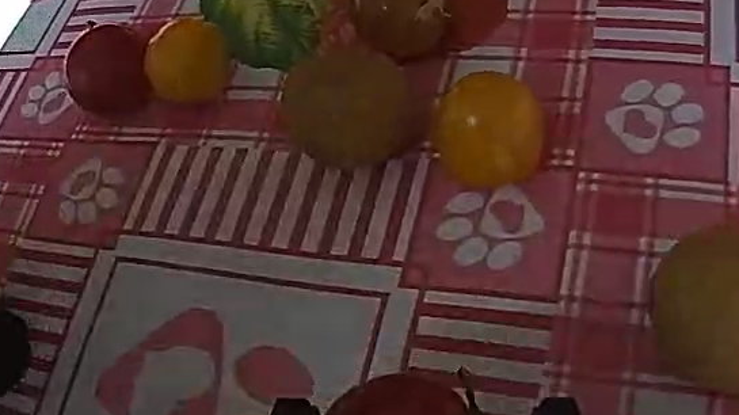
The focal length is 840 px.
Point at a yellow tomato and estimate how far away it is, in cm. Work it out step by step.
Pixel: (490, 126)
Opposite edges: (488, 71), (488, 187)
Apparent span = 187 - 71 = 116 px
Actual span: about 2.2 cm
Distance from the camera = focal length * actual span / apparent span = 840 * 2.2 / 116 = 15.9 cm
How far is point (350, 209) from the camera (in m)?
0.17
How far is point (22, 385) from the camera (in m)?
0.16
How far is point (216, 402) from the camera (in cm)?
15.2
